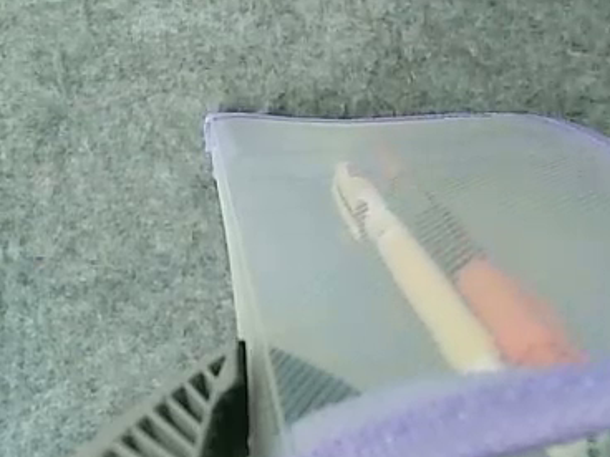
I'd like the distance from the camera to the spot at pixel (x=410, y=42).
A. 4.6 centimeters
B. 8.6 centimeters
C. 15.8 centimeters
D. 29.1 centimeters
D
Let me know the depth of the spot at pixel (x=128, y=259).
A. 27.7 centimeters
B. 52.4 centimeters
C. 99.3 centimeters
A
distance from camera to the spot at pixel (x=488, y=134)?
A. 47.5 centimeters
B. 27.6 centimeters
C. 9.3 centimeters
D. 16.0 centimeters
B
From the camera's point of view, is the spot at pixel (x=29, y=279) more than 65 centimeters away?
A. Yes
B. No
B
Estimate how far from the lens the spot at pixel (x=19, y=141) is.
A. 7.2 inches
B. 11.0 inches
B
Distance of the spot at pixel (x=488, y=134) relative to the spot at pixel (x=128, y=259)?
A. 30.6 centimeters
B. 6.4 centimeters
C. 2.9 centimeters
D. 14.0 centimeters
D
